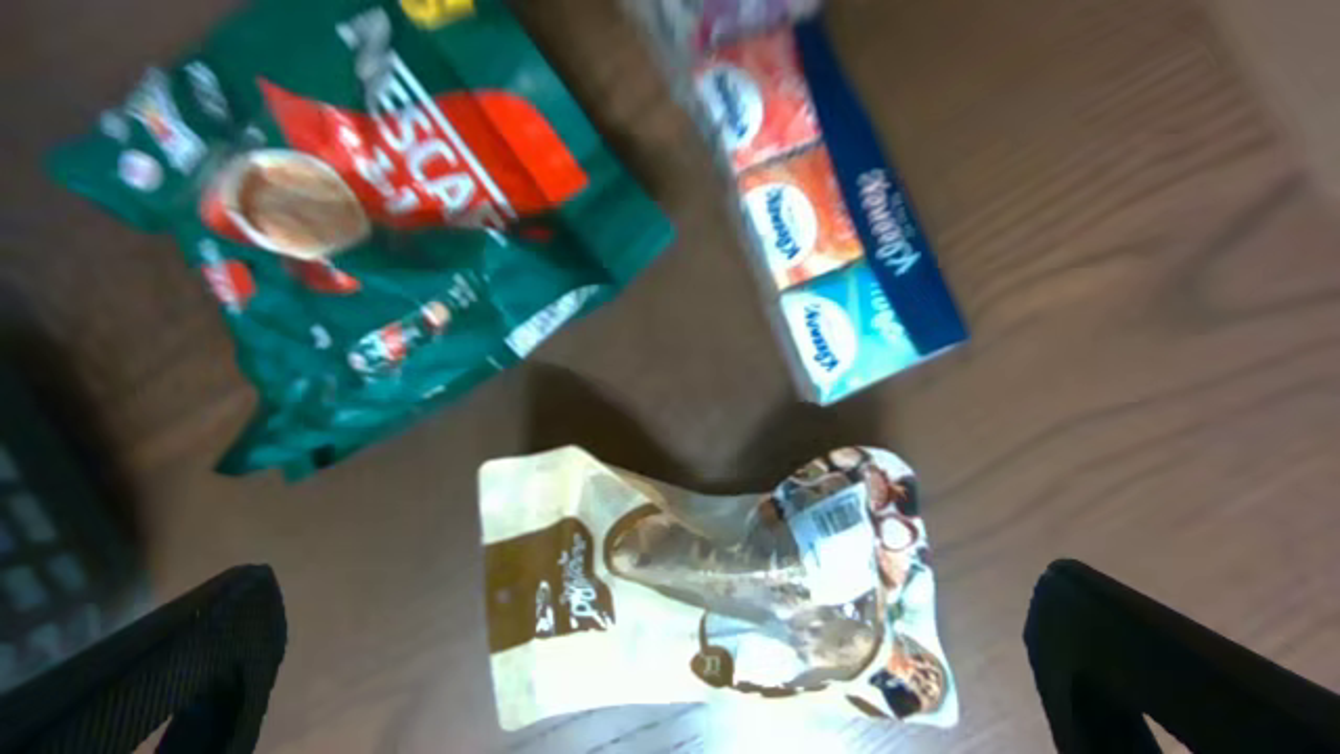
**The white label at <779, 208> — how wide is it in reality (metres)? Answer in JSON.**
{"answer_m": 0.025}

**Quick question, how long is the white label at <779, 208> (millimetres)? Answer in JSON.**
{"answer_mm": 35}

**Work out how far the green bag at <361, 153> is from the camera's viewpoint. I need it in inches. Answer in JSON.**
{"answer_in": 11.7}

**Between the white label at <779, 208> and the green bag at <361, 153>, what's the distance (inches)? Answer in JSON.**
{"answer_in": 7.3}

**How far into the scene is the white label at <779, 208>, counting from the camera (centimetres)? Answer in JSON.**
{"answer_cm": 28.7}

